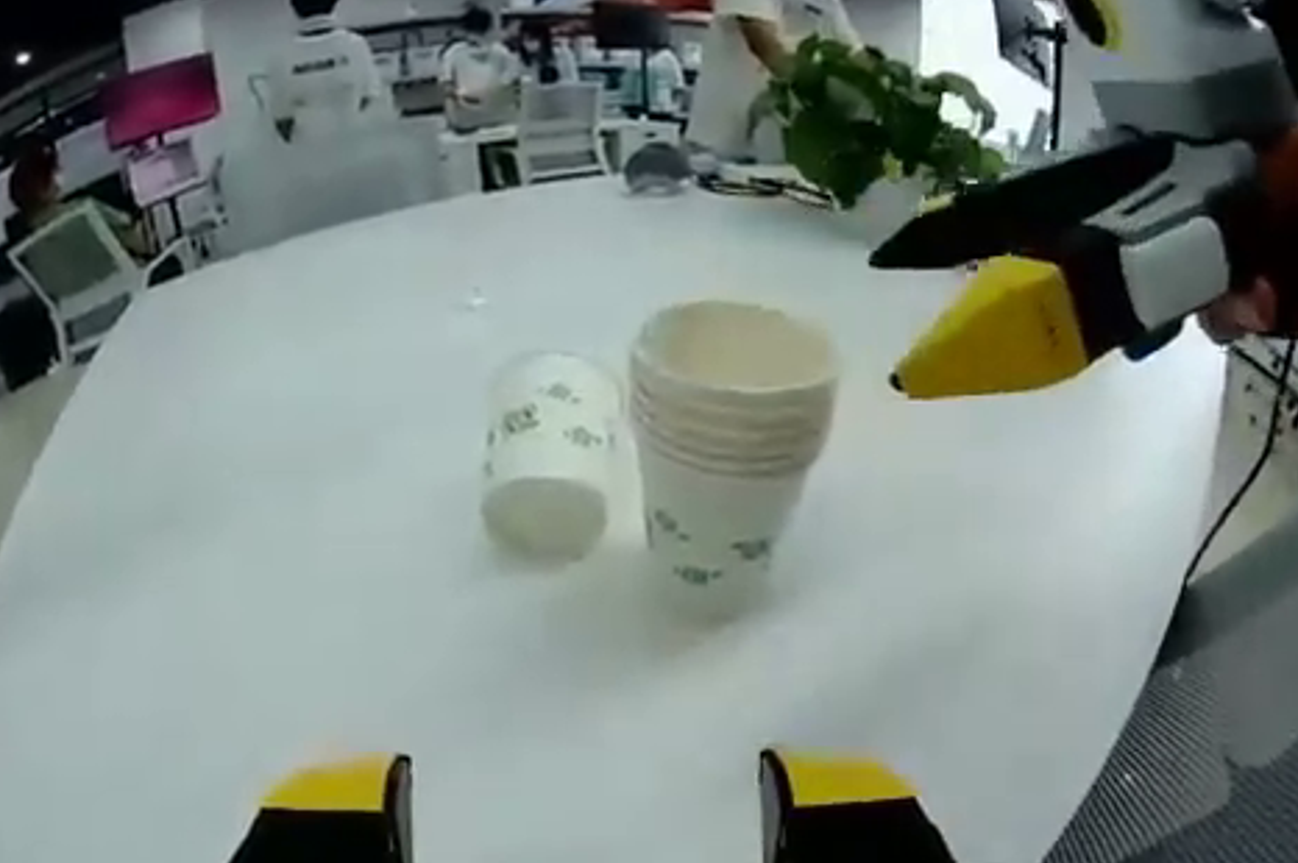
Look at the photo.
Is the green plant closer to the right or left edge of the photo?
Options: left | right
right
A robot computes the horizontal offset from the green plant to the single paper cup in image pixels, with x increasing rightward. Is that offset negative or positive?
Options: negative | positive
negative
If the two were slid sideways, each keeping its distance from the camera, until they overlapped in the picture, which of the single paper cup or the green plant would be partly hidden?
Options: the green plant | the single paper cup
the green plant
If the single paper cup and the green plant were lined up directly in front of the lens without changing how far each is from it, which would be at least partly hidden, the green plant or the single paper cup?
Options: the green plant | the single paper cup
the green plant
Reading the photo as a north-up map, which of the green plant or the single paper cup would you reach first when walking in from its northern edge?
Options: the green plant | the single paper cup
the green plant
